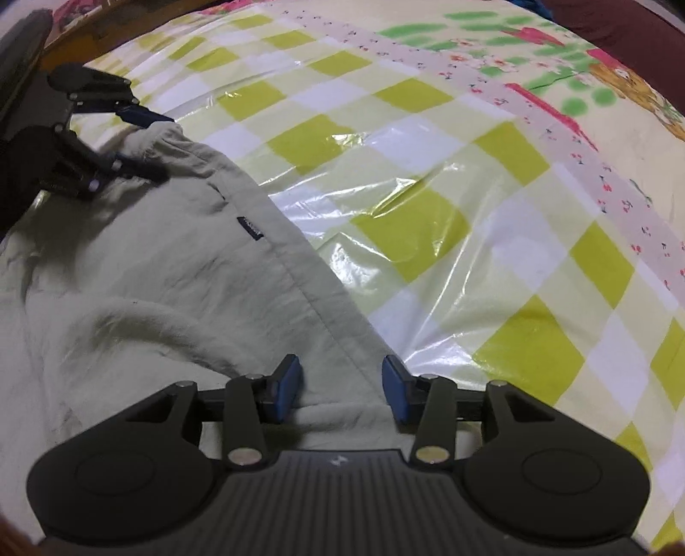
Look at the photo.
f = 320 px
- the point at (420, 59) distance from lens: 290 millimetres
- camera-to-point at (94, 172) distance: 174 millimetres
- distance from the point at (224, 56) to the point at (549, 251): 403 millimetres
